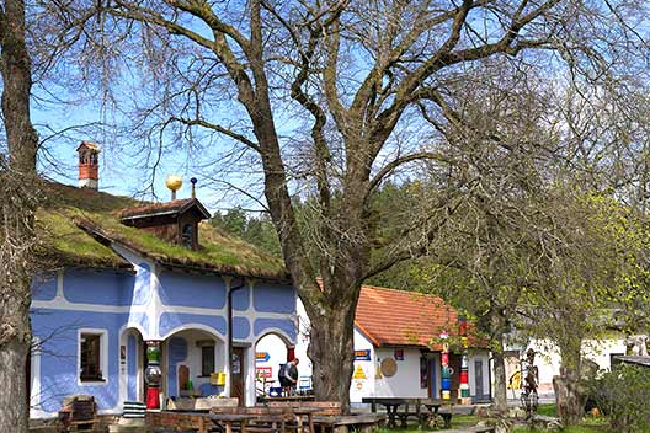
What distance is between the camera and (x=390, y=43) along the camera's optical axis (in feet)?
58.1

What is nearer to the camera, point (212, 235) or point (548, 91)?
point (548, 91)

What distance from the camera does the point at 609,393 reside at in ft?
72.5

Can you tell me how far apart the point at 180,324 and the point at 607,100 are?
1215 cm

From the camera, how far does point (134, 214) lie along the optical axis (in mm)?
25563

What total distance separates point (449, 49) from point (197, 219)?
10051 mm

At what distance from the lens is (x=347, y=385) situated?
19.4 metres

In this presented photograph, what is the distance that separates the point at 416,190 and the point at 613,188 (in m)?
6.36

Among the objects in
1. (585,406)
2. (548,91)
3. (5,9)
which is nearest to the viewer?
(5,9)

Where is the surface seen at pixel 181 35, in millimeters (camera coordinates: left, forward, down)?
(2861, 18866, -3613)

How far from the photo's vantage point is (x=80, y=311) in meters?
22.4

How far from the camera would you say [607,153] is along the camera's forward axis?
72.3ft

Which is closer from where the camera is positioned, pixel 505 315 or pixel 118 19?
pixel 118 19

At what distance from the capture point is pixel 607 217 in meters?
24.0

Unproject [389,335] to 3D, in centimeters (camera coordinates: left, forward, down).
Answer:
(-241, 3491, 444)

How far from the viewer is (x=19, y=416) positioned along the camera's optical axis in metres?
12.6

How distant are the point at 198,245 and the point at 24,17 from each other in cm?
1285

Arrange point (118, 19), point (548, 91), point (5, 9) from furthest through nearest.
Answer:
point (548, 91) → point (118, 19) → point (5, 9)

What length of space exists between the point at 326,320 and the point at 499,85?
580 cm

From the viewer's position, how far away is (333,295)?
19047 millimetres

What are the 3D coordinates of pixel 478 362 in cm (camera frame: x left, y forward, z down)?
(-678, 4141, 646)

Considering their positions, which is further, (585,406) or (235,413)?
(585,406)

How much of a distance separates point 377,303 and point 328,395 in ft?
59.7
